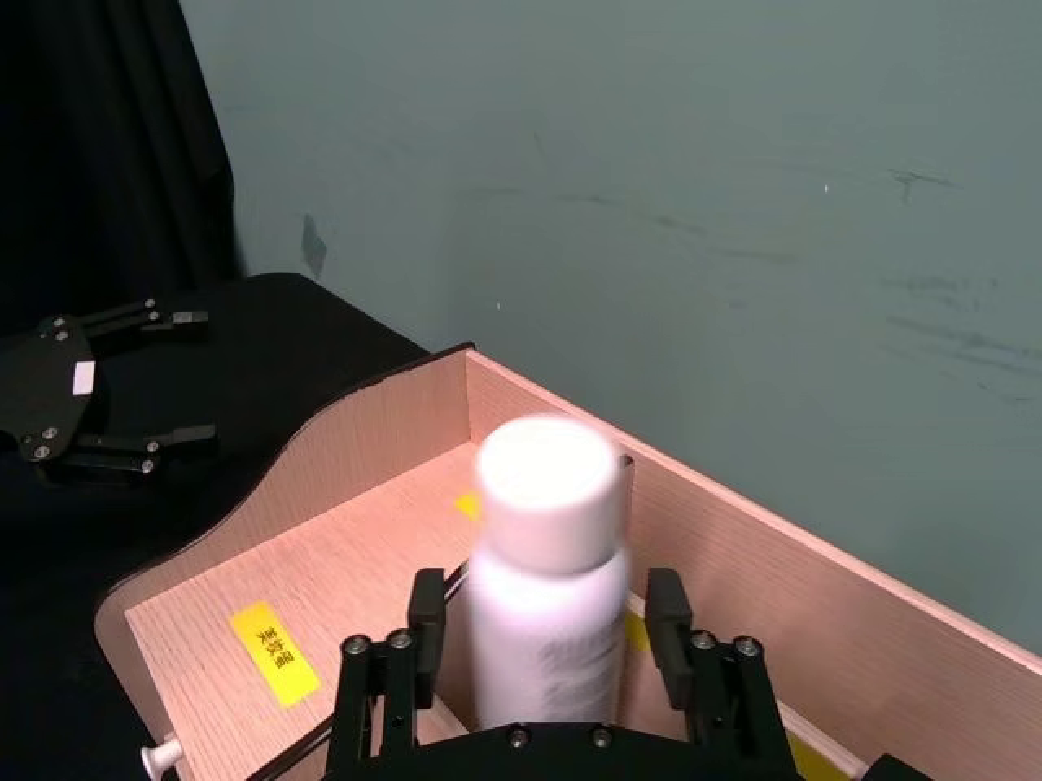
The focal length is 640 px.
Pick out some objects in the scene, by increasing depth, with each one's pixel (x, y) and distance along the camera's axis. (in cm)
wooden storage box: [863, 666]; 19.9 cm
black curtain: [116, 187]; 81.9 cm

